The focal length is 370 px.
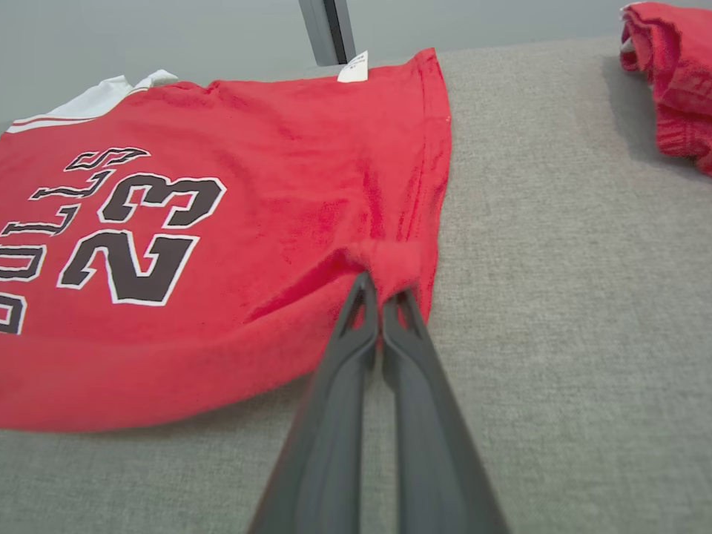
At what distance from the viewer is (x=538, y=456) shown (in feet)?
0.376

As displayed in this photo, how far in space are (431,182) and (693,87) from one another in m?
0.123

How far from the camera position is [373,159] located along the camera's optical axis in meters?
0.207

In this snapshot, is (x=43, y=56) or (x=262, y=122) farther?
(x=43, y=56)

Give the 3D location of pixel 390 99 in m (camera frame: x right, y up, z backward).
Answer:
(0.024, 0.119, -0.254)

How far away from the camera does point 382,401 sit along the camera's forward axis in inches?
5.17

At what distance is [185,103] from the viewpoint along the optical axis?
309 mm

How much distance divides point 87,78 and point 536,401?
879 mm

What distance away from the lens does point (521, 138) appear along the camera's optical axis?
0.207 meters

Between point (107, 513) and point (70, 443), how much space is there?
35 millimetres

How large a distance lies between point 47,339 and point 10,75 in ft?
2.657

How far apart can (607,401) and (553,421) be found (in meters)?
0.020

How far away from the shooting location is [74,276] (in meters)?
0.204

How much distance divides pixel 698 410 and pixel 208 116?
33.3 cm

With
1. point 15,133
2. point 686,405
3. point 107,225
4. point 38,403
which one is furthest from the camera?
point 15,133

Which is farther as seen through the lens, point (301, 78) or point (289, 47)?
point (289, 47)

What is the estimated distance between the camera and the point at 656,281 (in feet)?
0.456

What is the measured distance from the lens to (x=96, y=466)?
0.144 metres

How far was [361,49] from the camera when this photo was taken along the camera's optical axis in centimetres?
59.7

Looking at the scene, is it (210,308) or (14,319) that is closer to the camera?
(210,308)

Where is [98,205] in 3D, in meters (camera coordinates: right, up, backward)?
(-0.161, 0.039, -0.236)

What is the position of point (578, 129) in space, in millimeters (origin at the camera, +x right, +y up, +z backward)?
(131, 82, -203)

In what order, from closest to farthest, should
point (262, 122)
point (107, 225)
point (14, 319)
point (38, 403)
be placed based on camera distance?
point (38, 403) → point (14, 319) → point (107, 225) → point (262, 122)
